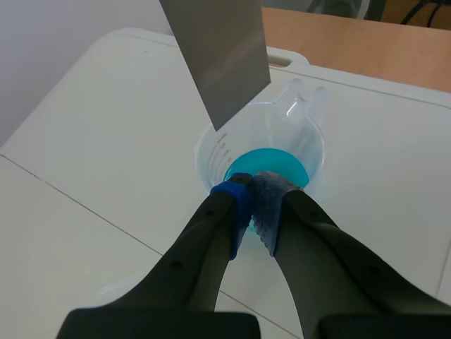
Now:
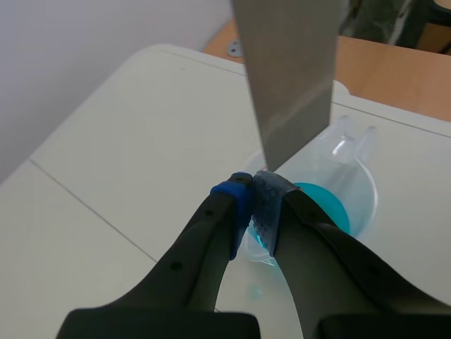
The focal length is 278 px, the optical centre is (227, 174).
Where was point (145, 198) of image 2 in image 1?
[118, 179]
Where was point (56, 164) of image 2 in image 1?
[27, 156]
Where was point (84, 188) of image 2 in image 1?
[57, 176]
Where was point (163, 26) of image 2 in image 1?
[127, 12]
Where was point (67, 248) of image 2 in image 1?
[45, 235]
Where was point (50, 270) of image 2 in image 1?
[30, 256]
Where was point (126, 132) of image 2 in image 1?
[95, 118]
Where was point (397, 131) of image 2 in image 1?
[353, 94]
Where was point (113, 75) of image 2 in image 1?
[78, 63]
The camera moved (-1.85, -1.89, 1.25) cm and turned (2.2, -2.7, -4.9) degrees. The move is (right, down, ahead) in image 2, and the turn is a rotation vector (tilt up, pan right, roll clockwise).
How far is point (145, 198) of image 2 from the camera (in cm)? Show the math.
In image 1: (118, 179)
Lens distortion: small
With the camera's turn undone = (118, 179) rotated by (-2.2, 2.7, 4.9) degrees = (132, 181)
Shift in y = 181 - 198 = -17 px
Pixels from centre = 181 - 174 = 7 px
Depth = (focal length × move down - pixels from centre × move ahead) / shift = (278 × (-1.89) - 7 × 1.25) / (-17) = (-525.42 - 8.75) / (-17) = -534.17 / (-17) = 31.4 cm
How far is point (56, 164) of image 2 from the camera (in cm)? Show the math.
In image 1: (27, 156)
Lens distortion: small
With the camera's turn undone = (27, 156) rotated by (-2.2, 2.7, 4.9) degrees = (48, 151)
Shift in y = 151 - 164 = -13 px
Pixels from centre = 151 - 174 = -23 px
Depth = (focal length × move down - pixels from centre × move ahead) / shift = (278 × (-1.89) - (-23) × 1.25) / (-13) = (-525.42 - (-28.75)) / (-13) = -496.67 / (-13) = 38.2 cm
